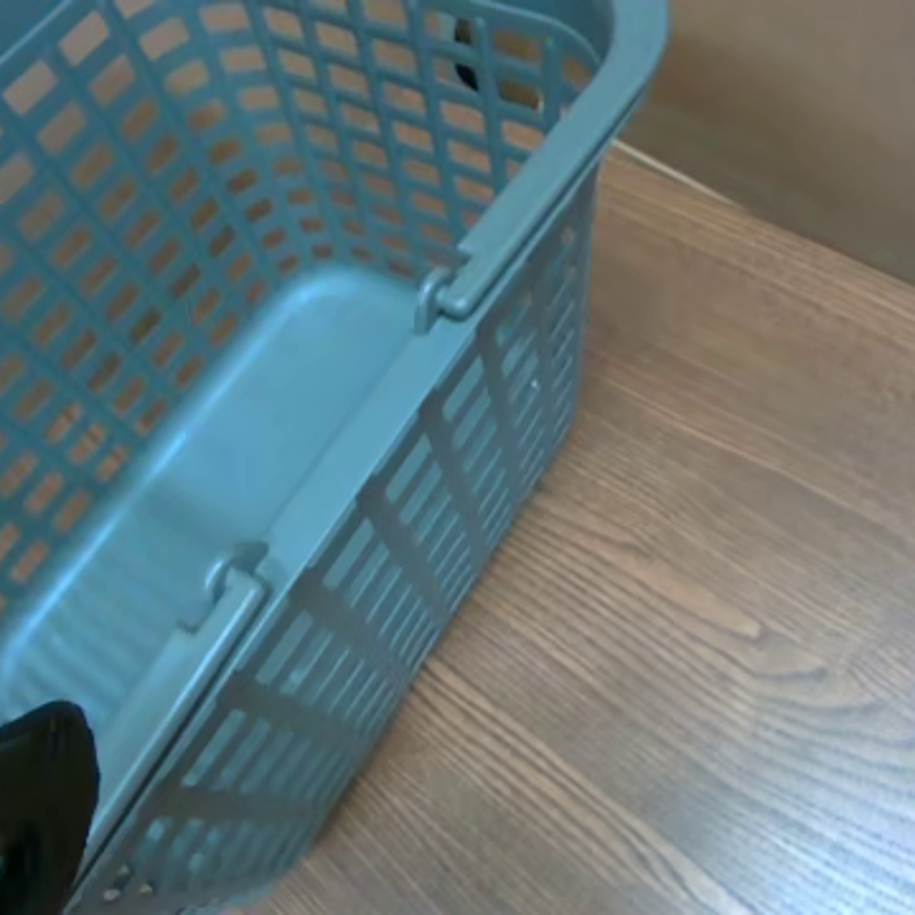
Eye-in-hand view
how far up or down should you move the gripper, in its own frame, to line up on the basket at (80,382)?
down by 92 millimeters

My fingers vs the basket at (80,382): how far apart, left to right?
left by 245 millimeters

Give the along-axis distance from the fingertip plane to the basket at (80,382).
~363 millimeters

